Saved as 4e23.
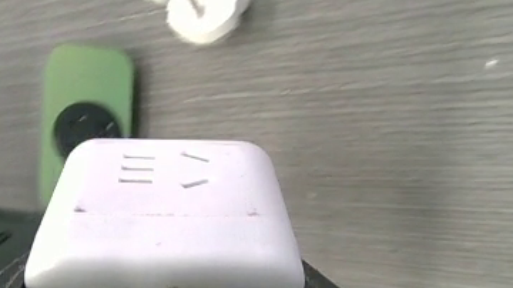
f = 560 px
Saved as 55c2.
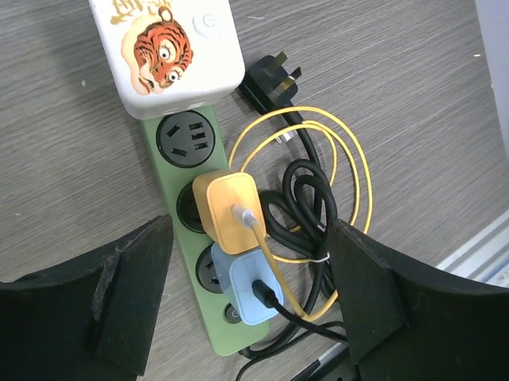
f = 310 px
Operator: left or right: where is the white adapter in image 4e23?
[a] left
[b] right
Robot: a
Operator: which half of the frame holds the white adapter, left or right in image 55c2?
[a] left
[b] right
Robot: a
